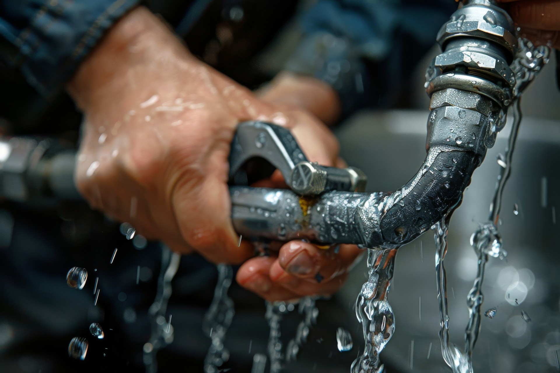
Q1. In the real world, how wide is the bent pipe elbow at <375, 208> (millimeters)?
A1. 26

Q2. wondering how long the bent pipe elbow at <375, 208> is
Use millimeters.
A2. 120

